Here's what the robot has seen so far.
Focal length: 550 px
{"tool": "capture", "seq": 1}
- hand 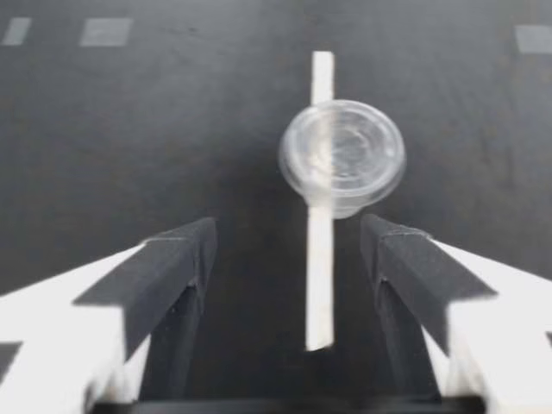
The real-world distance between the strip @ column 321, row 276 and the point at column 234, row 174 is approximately 5.9 cm.
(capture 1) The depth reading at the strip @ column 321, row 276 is 21.6 cm.
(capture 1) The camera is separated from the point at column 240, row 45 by 27.3 cm.
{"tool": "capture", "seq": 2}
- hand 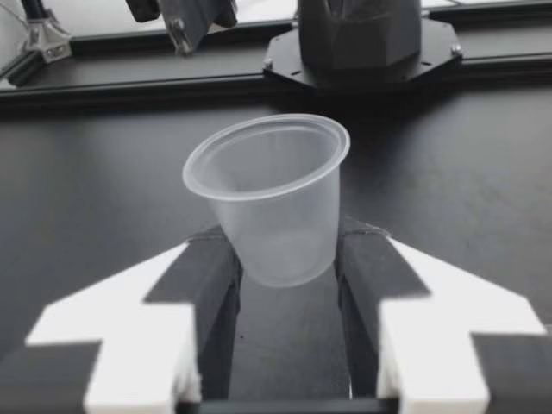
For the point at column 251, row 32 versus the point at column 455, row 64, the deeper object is the point at column 251, row 32.
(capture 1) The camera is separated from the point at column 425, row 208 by 23.0 cm.
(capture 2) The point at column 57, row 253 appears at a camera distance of 39.4 cm.
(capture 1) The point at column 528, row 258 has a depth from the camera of 21.9 cm.
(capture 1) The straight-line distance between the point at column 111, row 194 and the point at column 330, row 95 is 10.8 cm.
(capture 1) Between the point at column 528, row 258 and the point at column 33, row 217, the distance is 20.3 cm.
